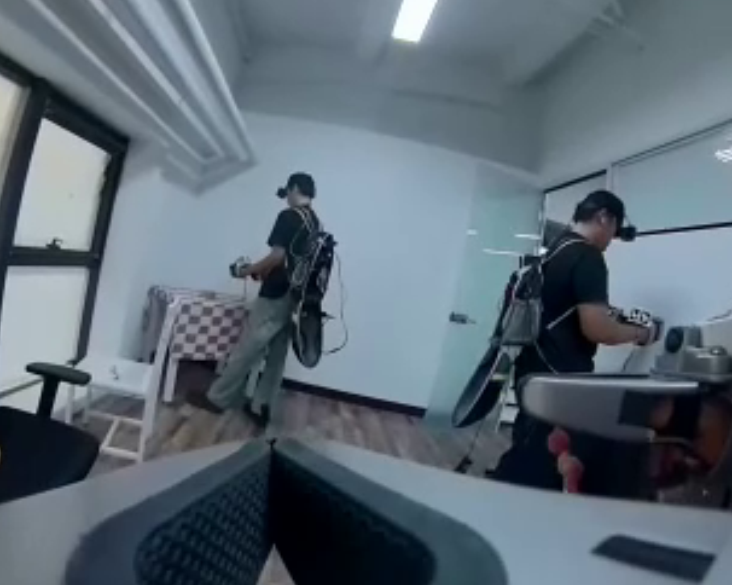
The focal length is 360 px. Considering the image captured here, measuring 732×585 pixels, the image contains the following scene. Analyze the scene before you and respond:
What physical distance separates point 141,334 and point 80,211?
1111mm

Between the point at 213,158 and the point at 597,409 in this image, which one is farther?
the point at 213,158

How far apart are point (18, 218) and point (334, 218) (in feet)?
7.961

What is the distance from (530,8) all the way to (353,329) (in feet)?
9.654

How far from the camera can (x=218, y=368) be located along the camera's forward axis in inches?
123.15

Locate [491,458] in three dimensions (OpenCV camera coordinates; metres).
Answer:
(1.020, 1.289, 2.830)

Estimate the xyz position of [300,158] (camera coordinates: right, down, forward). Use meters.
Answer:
(-0.553, -1.209, 3.111)

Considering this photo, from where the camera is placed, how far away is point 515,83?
3377 millimetres

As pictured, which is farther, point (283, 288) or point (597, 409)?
point (283, 288)

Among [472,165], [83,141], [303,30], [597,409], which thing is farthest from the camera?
[472,165]

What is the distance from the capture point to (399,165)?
128.40 inches

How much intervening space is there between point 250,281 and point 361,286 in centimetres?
98.5

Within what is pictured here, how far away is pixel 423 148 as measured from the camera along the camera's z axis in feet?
10.797

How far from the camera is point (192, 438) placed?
1.908m

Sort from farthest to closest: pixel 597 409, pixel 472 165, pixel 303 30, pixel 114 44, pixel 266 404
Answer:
1. pixel 472 165
2. pixel 303 30
3. pixel 266 404
4. pixel 114 44
5. pixel 597 409

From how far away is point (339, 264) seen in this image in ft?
10.569

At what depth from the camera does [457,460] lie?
2.687m

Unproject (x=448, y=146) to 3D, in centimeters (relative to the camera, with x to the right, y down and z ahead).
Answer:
(80.6, -134.2, 332.8)

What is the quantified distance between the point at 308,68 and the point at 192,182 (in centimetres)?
156.2

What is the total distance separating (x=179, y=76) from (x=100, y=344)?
6.074ft

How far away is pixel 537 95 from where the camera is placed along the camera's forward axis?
345.8 centimetres

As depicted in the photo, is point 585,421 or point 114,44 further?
point 114,44

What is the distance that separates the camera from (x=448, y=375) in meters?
3.440
